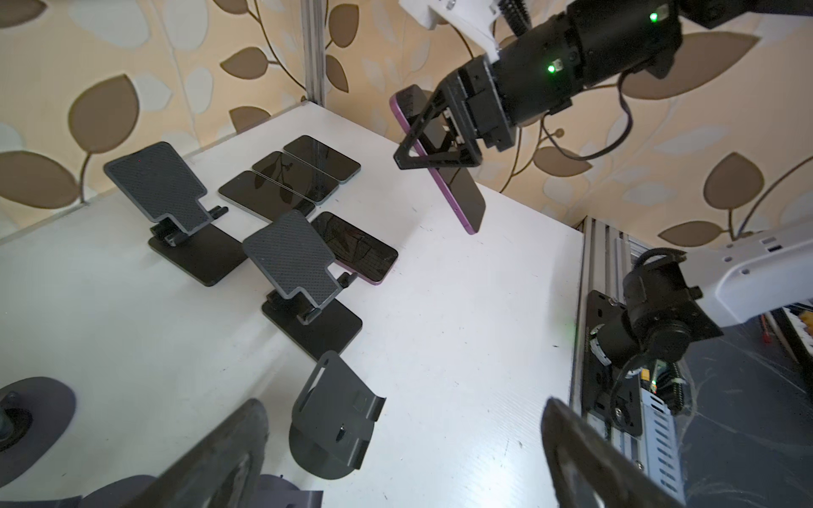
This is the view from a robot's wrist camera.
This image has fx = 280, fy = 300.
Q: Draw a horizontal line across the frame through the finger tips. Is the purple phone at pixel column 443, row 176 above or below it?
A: Above.
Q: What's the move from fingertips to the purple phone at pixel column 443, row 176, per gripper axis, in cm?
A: Right: 4.0 cm, up: 2.8 cm, forward: 21.1 cm.
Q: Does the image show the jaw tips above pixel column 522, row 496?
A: Yes.
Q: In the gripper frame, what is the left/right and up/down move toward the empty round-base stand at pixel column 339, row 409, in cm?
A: Left: 5.5 cm, down: 13.2 cm.
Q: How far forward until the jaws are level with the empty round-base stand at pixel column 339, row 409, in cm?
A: 10.0 cm.
